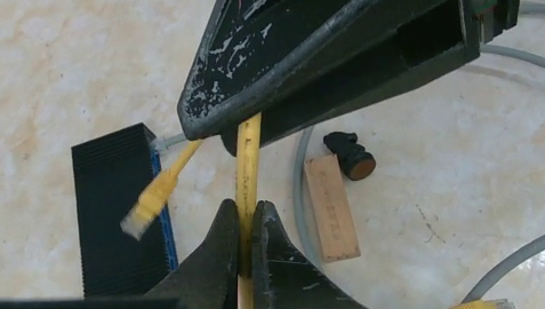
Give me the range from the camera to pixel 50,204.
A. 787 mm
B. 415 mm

B. 415 mm

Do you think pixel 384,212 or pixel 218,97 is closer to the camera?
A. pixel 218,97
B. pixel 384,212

A. pixel 218,97

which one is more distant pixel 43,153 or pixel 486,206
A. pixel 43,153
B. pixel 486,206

A. pixel 43,153

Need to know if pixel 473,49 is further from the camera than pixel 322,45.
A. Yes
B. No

A. Yes

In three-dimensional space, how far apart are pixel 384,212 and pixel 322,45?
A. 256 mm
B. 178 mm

A. 256 mm

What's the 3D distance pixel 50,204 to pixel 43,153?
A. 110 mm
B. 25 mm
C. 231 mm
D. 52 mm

D. 52 mm

